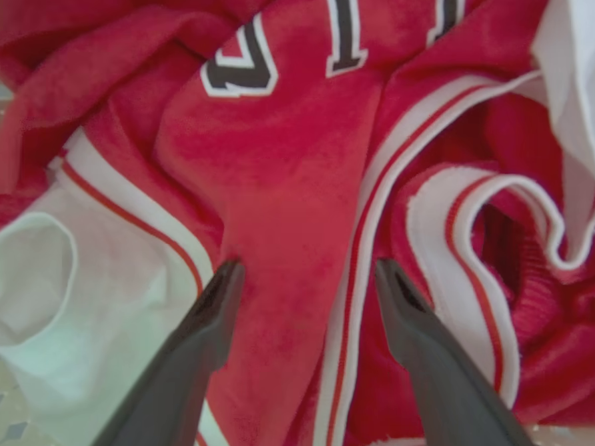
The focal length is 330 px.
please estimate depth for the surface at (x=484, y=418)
55 mm, roughly.
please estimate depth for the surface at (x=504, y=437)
51 mm, roughly.
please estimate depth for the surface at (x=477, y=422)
55 mm, roughly.
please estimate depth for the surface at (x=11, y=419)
113 mm, roughly.
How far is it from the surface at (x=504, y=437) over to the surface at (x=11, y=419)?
About 159 mm.
